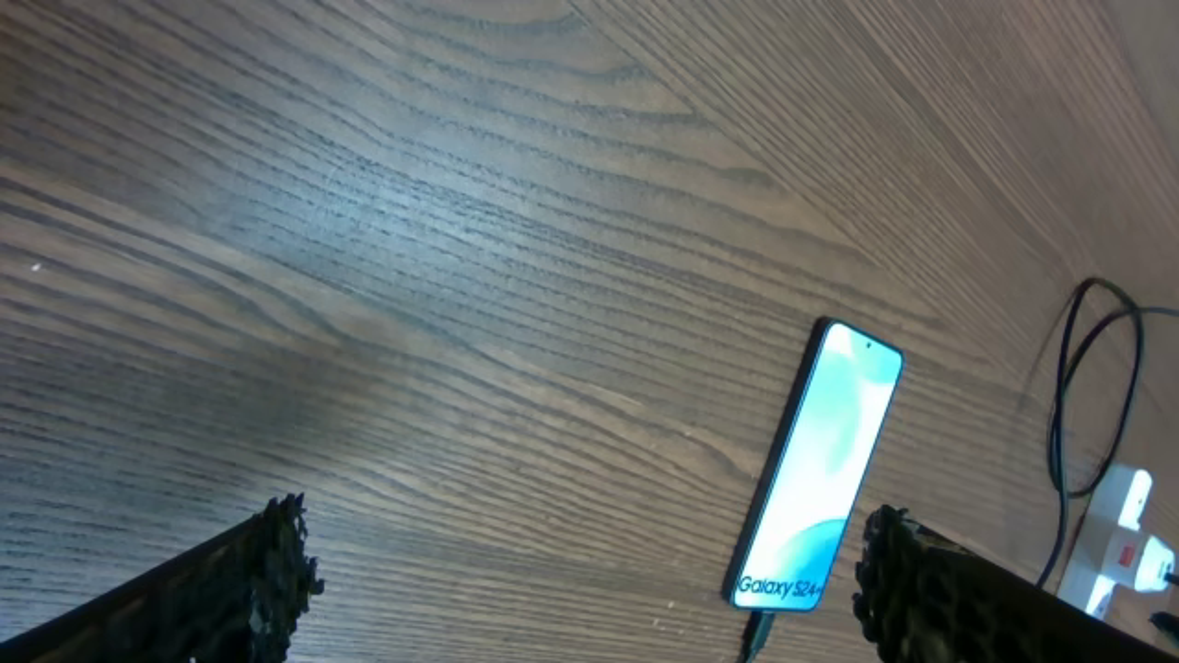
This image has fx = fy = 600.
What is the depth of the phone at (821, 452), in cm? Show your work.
Physical size: about 15.6 cm
Edges: (765, 611), (863, 333)
Size in the image = sqrt((863 - 765)^2 + (611 - 333)^2) = 295 px
Depth = focal length * physical size / size in the image = 600 * 15.6 / 295 = 31.7 cm
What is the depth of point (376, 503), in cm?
20.6
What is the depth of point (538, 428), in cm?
23.4
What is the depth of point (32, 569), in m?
0.16
